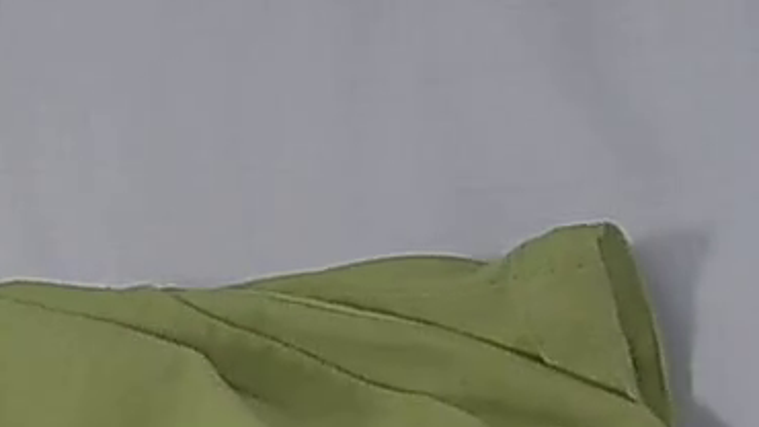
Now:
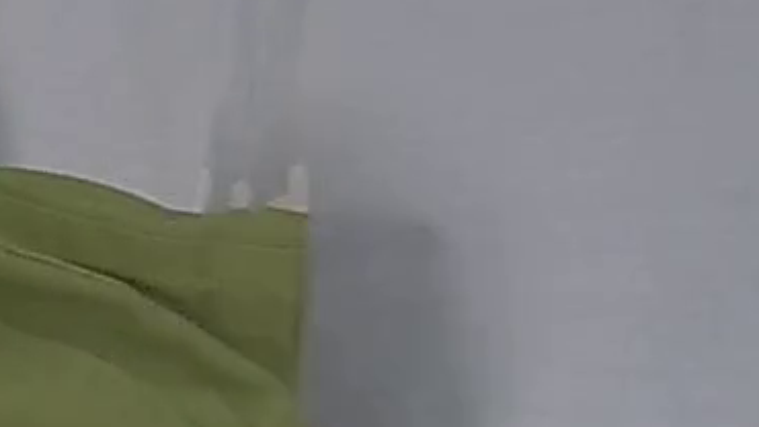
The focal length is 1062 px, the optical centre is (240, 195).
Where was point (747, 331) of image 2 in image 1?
hidden
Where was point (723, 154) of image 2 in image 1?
[153, 184]
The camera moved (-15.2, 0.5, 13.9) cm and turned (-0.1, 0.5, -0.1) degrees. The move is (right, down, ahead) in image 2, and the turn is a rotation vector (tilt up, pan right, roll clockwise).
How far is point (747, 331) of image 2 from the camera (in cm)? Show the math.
In image 1: hidden, so can't triangulate
Depth ≈ 22.7 cm
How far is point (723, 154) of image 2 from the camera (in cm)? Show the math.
In image 1: (153, 184)
Lens distortion: too large to triangulate
Depth ≈ 24.4 cm
